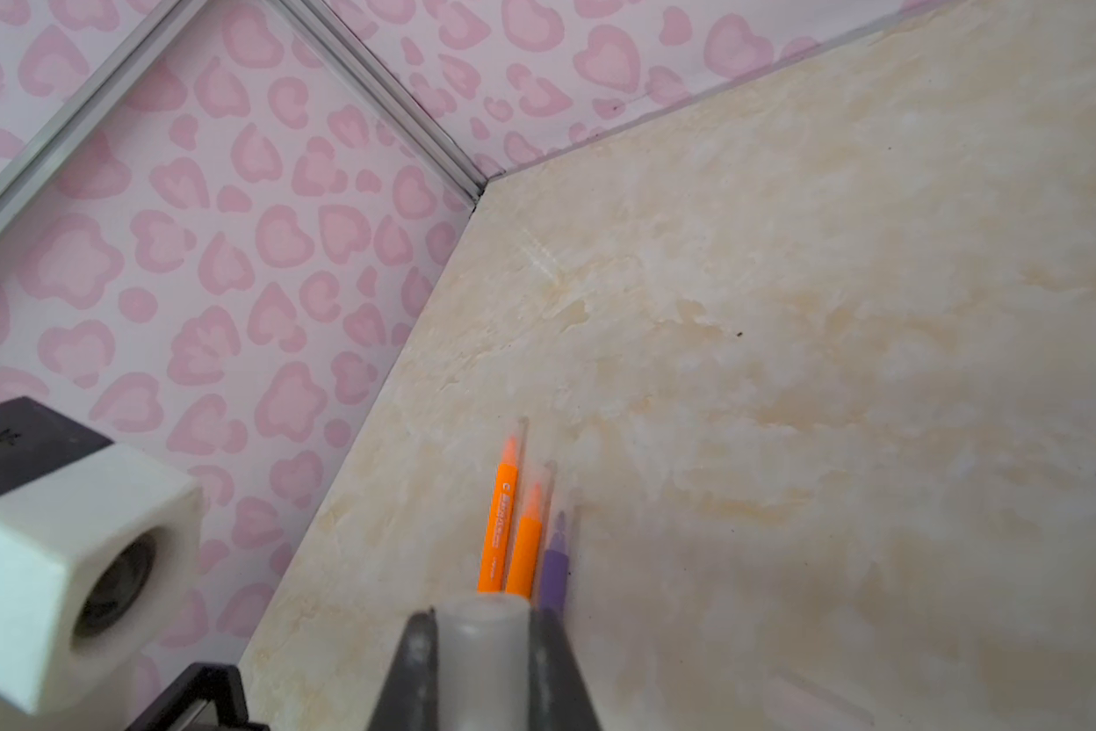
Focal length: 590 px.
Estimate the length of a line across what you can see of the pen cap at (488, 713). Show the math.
Real size ≈ 1.1 cm
Edge pixels: (438, 714), (527, 713)
Size in the image = sqrt((527 - 438)^2 + (714 - 713)^2) = 89 px
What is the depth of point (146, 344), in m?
0.623
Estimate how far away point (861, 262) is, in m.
0.335
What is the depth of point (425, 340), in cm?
66.8
